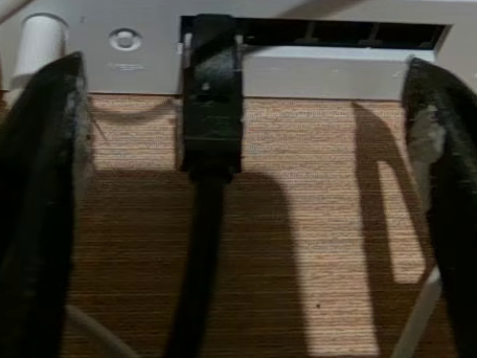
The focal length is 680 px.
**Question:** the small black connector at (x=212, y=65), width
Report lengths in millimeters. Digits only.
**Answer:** 12

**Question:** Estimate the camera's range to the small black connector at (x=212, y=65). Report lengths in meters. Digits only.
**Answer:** 0.141

